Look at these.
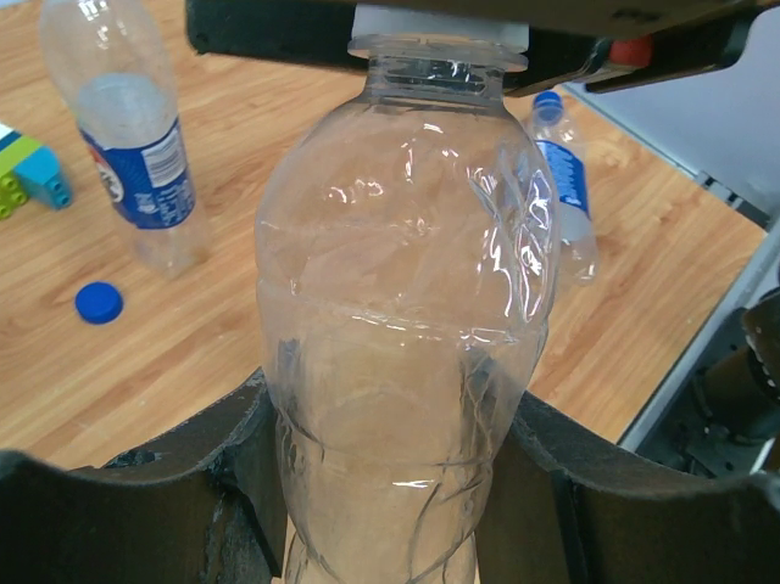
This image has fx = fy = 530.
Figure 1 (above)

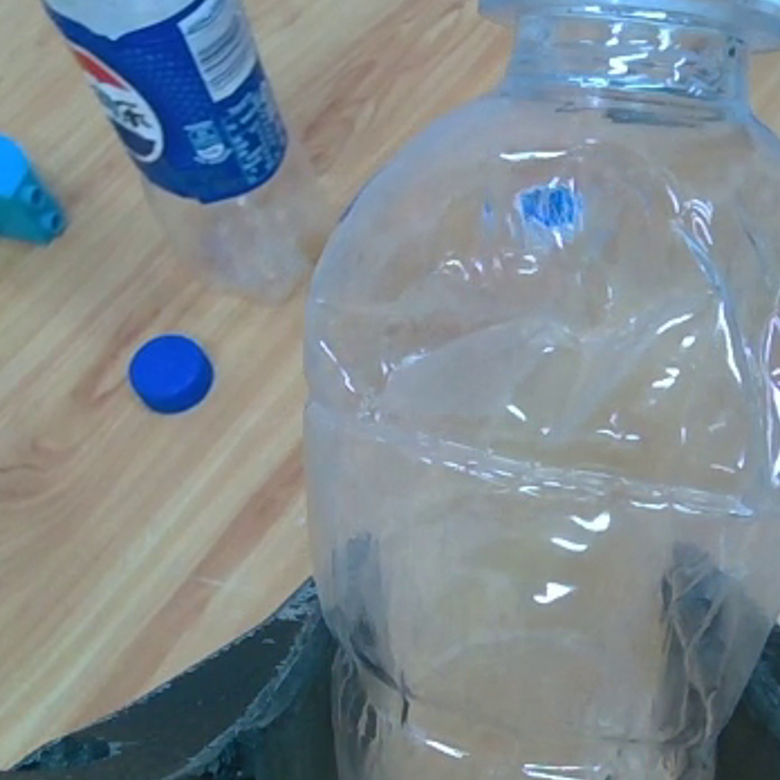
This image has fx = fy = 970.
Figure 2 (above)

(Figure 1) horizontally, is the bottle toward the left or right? Left.
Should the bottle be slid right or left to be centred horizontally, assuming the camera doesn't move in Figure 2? Left.
